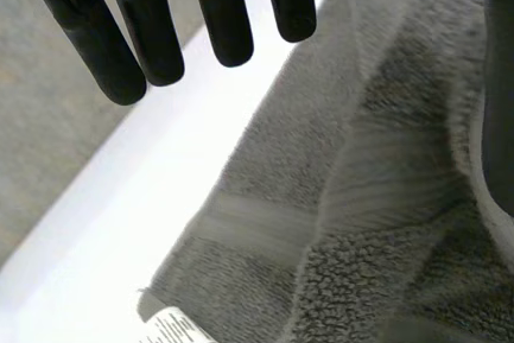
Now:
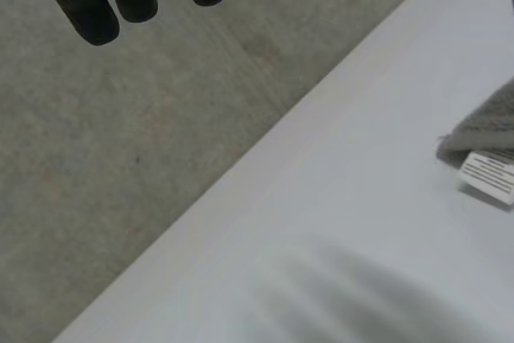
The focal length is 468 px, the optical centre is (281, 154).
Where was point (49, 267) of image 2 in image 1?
[15, 156]
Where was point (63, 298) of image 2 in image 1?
[37, 186]
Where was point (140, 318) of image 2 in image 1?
[120, 193]
